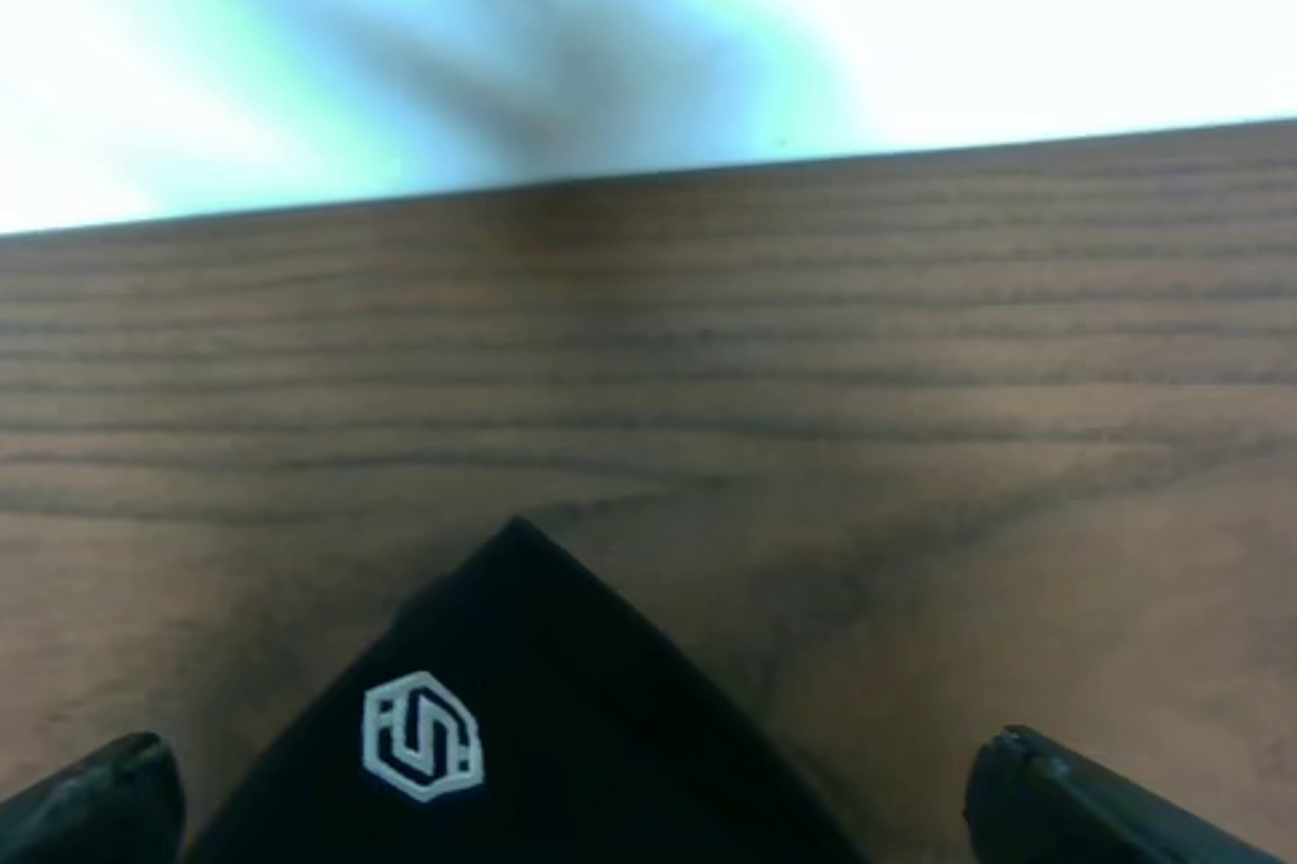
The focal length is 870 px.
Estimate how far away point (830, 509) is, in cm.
14.6
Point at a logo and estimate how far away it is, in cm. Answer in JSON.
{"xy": [421, 726], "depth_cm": 11.9}
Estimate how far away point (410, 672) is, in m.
0.122
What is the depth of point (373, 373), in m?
0.158
